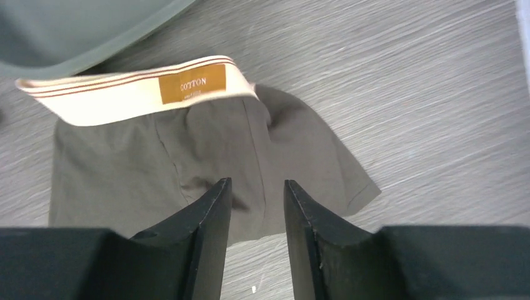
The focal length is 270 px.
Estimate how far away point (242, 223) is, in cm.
27.7
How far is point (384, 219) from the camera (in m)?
0.30
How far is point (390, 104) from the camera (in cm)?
27.7
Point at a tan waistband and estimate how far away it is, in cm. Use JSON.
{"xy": [100, 99], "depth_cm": 21.2}
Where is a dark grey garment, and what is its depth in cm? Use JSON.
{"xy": [139, 165], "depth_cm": 26.7}
